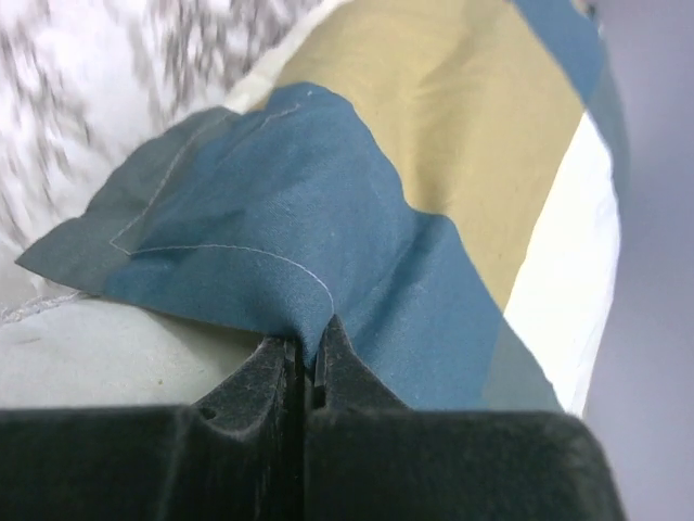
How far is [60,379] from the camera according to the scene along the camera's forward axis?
0.378 feet

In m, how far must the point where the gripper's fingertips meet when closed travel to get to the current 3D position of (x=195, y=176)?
0.065

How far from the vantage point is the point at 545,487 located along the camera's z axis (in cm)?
3.0

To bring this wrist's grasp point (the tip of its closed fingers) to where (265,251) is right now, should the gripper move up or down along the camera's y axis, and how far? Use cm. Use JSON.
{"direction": "up", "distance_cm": 2.2}

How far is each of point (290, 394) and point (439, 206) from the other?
13.4 cm

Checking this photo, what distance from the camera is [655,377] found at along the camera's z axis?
1.736ft

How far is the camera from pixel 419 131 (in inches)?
8.63

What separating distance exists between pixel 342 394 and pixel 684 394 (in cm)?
57.2

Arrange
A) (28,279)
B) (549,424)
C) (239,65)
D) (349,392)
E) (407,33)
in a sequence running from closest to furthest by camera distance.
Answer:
(549,424) < (349,392) < (407,33) < (28,279) < (239,65)

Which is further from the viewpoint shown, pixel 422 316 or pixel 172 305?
pixel 422 316

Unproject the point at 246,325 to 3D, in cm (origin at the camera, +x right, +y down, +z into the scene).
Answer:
(-2.6, 1.7, 12.1)

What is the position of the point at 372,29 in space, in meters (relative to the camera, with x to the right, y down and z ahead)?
(0.012, -0.110, 0.224)

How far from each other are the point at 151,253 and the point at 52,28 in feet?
0.918

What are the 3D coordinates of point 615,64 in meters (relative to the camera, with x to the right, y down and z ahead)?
(0.293, -0.214, 0.520)

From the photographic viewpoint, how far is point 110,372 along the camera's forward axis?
120 millimetres

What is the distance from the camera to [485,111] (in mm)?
238

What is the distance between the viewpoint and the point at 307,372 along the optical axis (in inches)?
3.83

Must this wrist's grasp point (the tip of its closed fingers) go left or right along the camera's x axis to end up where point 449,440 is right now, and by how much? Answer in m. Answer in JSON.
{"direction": "right", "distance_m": 0.017}

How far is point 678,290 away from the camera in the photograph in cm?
50.2

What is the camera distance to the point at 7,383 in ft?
0.363

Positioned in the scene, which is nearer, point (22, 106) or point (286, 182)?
point (286, 182)

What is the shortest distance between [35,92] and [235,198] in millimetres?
256

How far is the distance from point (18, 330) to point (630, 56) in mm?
595

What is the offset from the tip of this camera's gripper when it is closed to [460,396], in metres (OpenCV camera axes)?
(0.052, 0.030, 0.025)

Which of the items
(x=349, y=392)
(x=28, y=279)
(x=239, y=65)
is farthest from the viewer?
(x=239, y=65)

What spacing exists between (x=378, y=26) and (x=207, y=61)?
8.47 inches

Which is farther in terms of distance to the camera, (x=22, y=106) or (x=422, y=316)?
(x=22, y=106)
